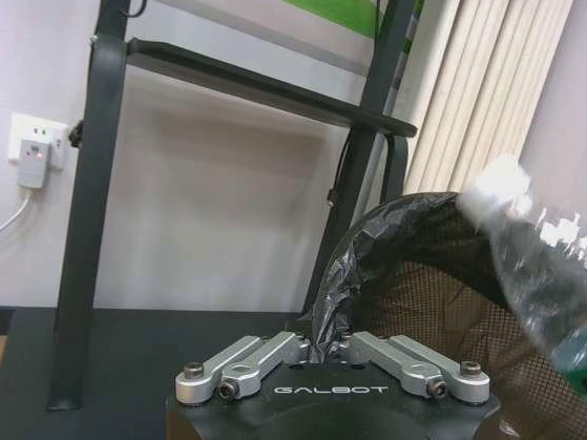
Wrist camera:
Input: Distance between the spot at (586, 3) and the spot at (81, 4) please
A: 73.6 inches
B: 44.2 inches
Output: B
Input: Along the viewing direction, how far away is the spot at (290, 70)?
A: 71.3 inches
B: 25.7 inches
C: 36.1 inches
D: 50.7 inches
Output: C
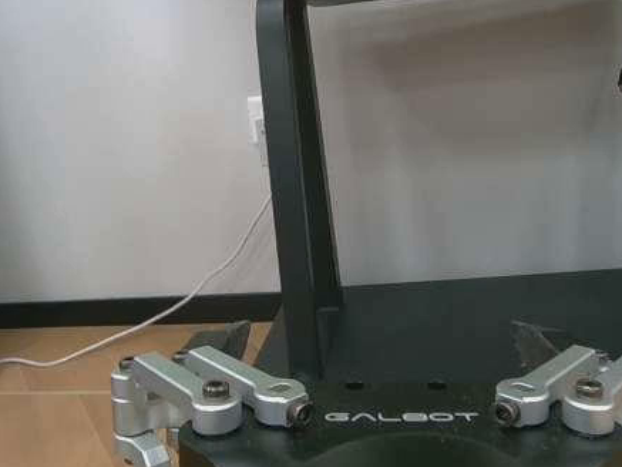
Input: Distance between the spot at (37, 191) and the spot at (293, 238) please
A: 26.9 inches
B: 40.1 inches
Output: A
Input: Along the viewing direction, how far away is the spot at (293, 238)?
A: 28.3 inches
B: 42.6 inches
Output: A
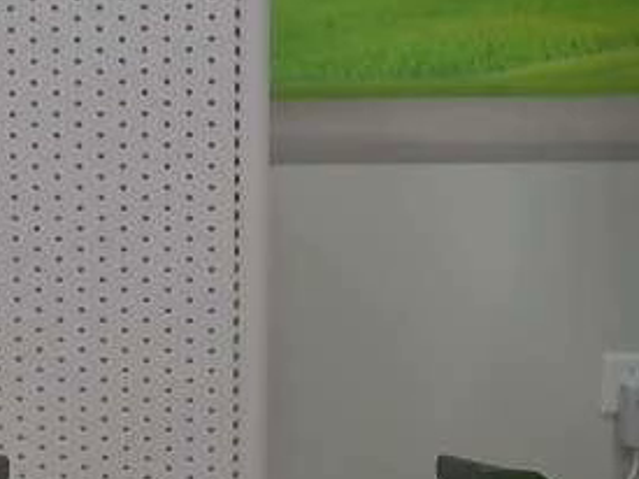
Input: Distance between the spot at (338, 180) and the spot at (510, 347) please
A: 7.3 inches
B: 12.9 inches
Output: B
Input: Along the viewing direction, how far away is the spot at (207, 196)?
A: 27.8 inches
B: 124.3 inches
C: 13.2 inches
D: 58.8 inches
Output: A
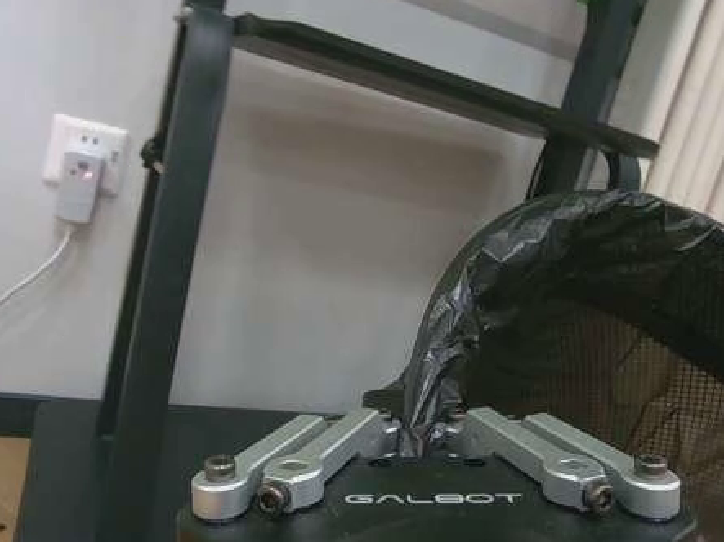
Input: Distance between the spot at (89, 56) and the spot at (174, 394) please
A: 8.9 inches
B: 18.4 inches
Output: B
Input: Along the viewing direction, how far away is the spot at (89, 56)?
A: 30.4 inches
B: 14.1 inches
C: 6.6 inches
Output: A
